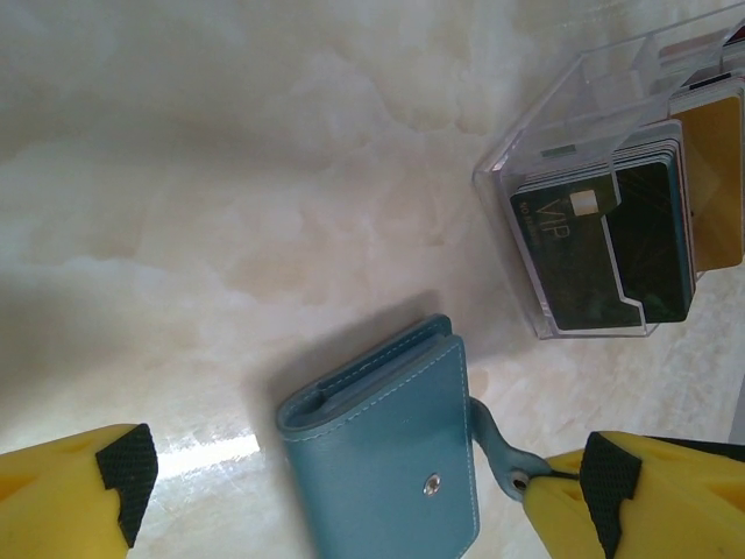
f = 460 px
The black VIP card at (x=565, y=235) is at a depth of 0.186m.
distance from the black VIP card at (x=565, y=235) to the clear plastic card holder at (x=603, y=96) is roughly 0.061m
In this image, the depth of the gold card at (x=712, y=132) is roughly 0.170m.
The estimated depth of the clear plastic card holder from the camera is 0.189m.
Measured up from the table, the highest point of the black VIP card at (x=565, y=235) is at 0.058m.
